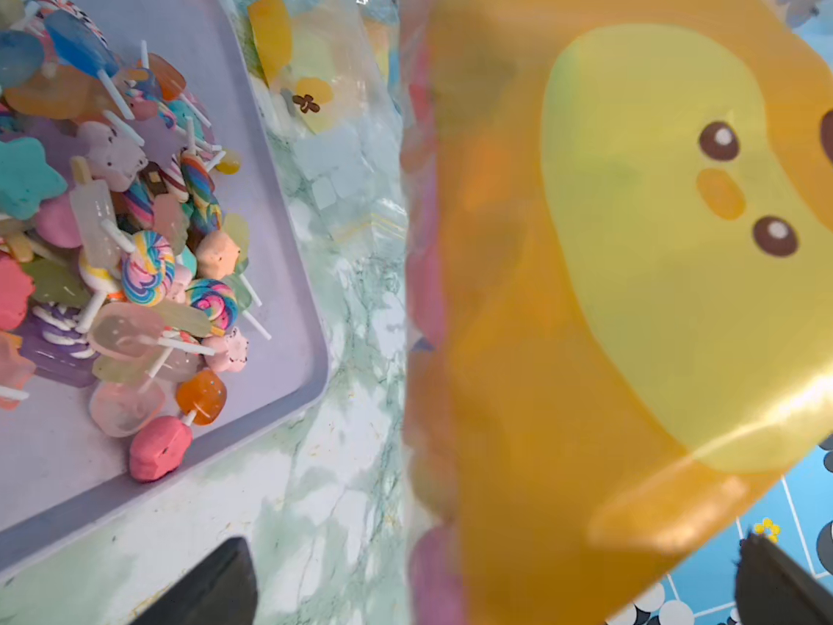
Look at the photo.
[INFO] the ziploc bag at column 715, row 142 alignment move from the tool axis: 1.8 inches right, 2.6 inches up
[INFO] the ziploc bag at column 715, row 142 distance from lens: 3.9 inches
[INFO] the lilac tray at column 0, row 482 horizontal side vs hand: left
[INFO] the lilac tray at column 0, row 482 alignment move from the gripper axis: 5.9 inches left, 1.3 inches down
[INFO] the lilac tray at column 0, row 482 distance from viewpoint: 6.0 inches
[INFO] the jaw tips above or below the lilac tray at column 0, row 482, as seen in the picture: below
